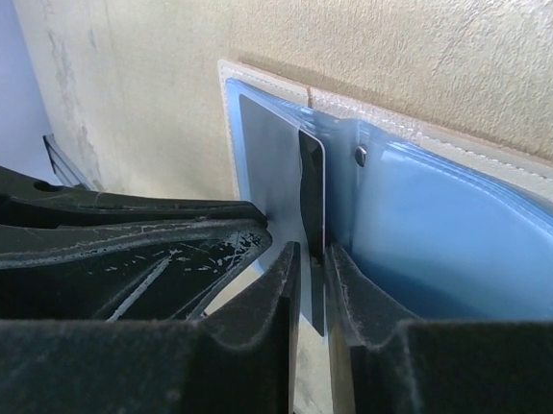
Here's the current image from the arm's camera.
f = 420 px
Of the surface at <309, 192> and the surface at <483, 271>, the one in front from the camera's view is the surface at <483, 271>.
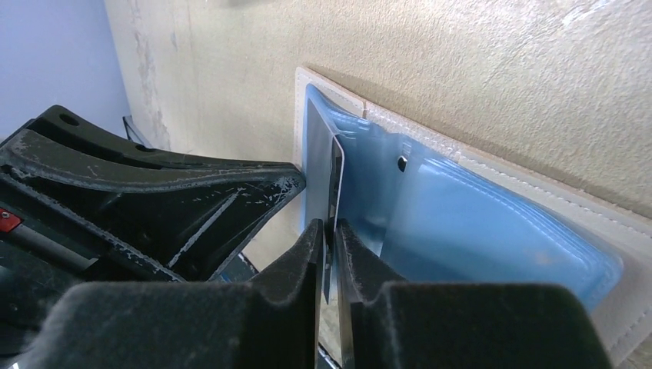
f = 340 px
Of the surface at <95, 137> and the surface at <511, 202>, the one in front from the camera's view is the surface at <511, 202>.
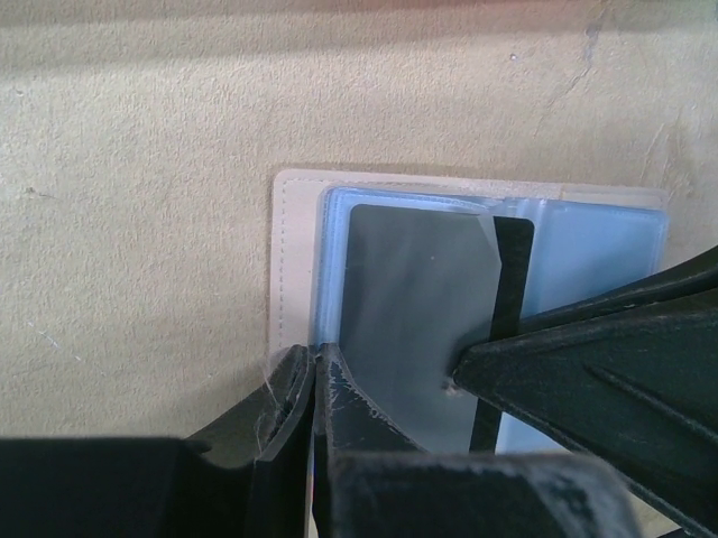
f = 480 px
Of the surface at <600, 307> and the surface at <11, 170>, the one in front from the camera's view is the surface at <11, 170>.
